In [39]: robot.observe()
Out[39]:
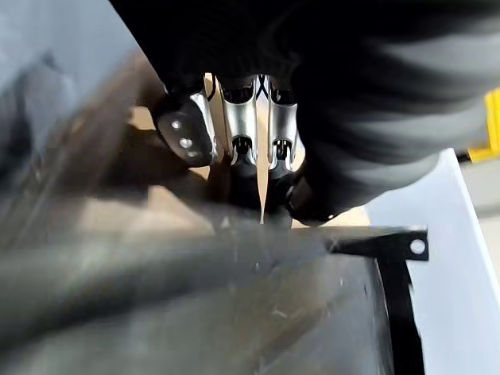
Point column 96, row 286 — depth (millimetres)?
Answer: Approx. 102mm.
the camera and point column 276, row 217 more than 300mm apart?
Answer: No.
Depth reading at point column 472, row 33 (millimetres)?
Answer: Approx. 41mm.
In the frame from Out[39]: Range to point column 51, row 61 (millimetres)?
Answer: Approx. 128mm.
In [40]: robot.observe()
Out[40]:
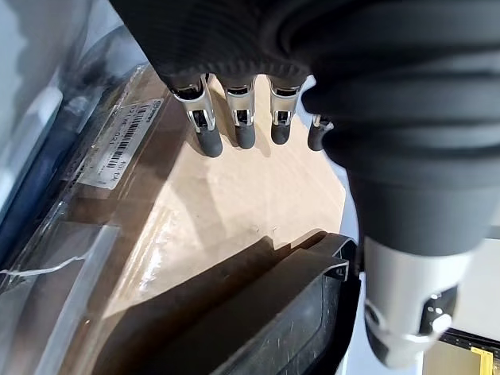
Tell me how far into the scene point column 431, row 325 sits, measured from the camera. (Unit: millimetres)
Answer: Approx. 65mm.
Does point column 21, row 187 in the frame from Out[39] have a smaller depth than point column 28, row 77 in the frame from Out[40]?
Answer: Yes.
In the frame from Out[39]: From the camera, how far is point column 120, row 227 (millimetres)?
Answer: Approx. 126mm.
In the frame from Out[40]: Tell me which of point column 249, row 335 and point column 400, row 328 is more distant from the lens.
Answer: Point column 249, row 335.
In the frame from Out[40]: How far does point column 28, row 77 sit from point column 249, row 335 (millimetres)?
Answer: Approx. 190mm.
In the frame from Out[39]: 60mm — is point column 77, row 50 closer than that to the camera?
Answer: No.
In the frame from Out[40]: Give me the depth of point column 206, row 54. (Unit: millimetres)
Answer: Approx. 77mm.
